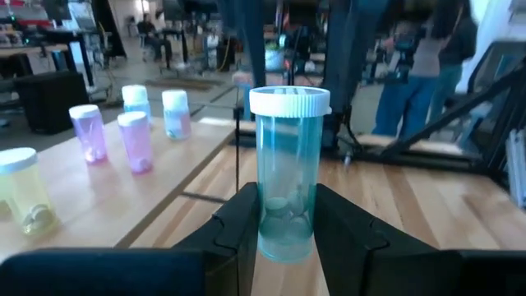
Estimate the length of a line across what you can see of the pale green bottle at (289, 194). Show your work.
Real span ≈ 6.5 cm
Endpoints: (289, 85), (289, 262)
Span in pixels = 262 − 85 = 177 px
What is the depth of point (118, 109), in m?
3.483
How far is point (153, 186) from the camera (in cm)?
26.0
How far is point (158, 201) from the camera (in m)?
0.238
